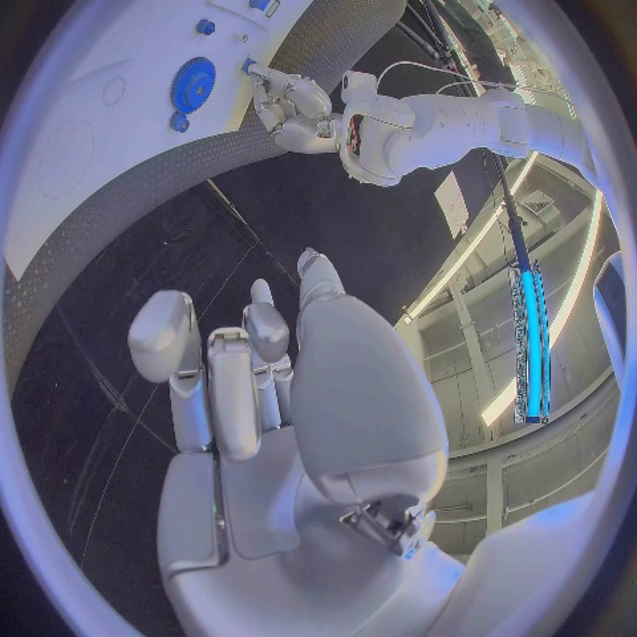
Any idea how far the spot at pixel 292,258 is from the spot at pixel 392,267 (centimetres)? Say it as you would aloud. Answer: fifty-nine centimetres
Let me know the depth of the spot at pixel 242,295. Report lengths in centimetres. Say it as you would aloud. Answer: eighty centimetres
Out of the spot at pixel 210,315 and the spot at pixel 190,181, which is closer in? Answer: the spot at pixel 190,181
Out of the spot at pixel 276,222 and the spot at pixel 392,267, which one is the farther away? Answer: the spot at pixel 392,267
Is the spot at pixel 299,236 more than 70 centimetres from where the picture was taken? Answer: yes
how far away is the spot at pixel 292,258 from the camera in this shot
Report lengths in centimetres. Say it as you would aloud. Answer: ninety-three centimetres
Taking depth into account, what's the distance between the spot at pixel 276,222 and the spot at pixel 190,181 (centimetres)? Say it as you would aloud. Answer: sixty-two centimetres
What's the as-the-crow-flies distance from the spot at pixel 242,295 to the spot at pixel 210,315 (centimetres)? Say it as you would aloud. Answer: seventeen centimetres
